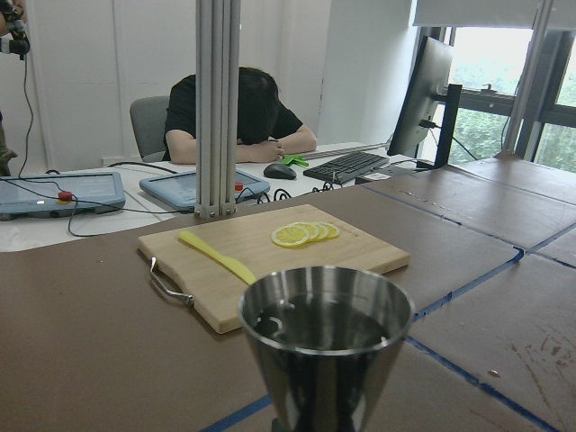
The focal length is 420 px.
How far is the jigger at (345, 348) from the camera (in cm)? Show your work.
Physical size ≈ 6.1 cm
Edge pixels: (251, 348), (399, 348)
Size in the image = 399 - 251 = 148 px
Distance from the camera = focal length · physical size / size in the image = 420 · 6.1 / 148 = 17.3 cm
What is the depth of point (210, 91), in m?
0.638
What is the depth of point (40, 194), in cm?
95.4
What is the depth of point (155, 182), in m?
1.109
